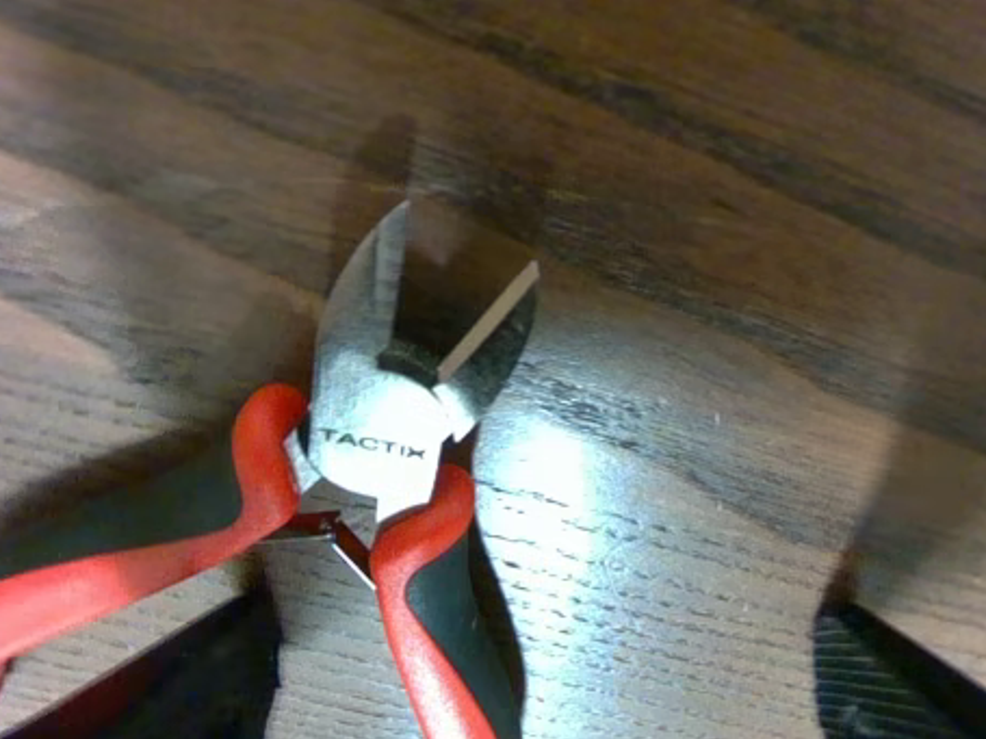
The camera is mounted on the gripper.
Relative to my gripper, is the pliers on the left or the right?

Left

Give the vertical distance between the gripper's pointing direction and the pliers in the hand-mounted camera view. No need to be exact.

Up: 4cm

